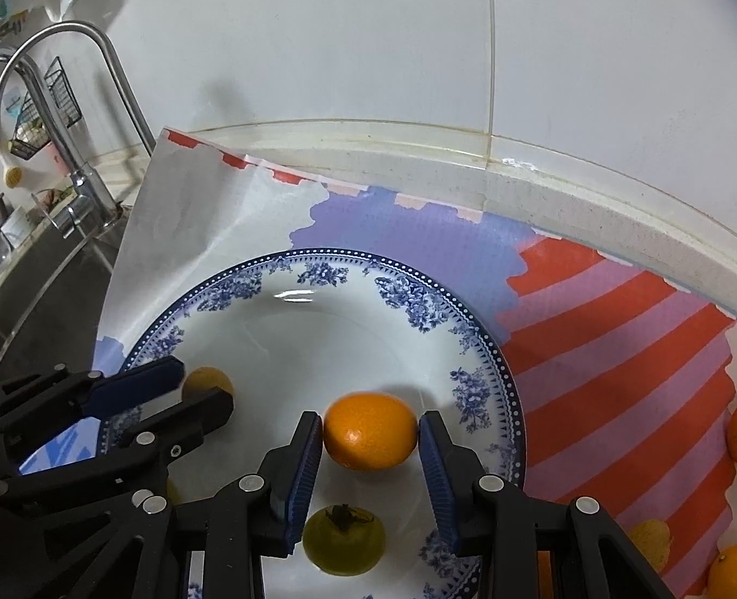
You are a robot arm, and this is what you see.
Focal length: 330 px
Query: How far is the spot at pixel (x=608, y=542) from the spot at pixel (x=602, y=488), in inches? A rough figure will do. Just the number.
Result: 3
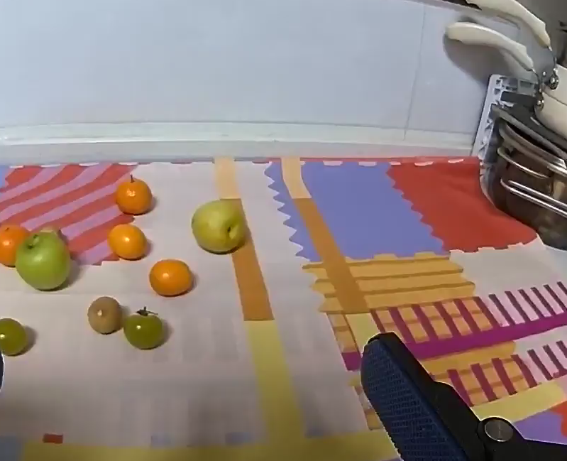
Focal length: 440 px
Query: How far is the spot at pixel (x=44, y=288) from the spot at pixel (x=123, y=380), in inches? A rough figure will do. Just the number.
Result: 5
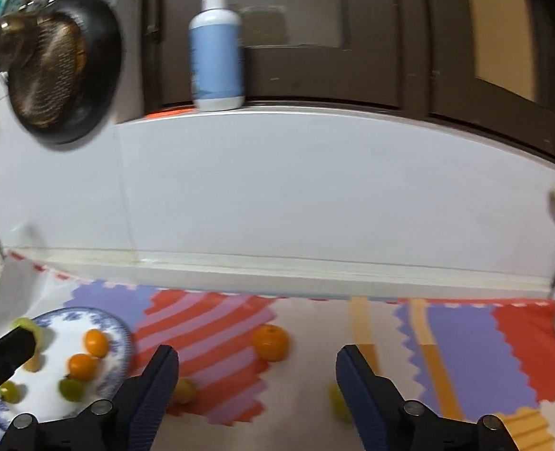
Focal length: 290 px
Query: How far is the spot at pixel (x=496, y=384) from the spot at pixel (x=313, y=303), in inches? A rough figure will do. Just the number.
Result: 11
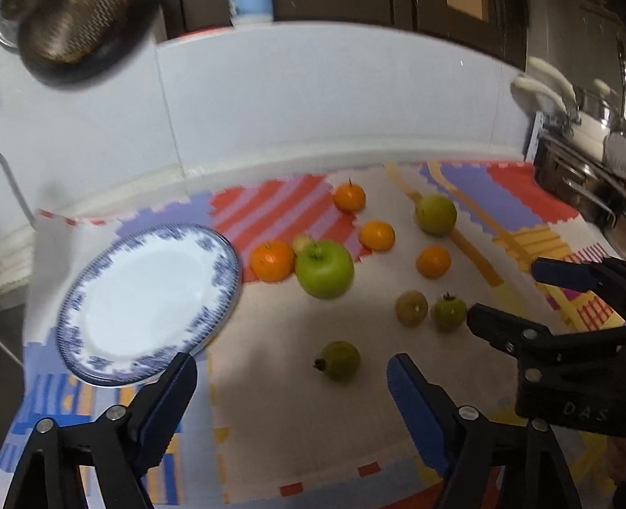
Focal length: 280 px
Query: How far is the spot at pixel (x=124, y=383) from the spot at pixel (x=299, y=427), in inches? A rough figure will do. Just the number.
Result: 5
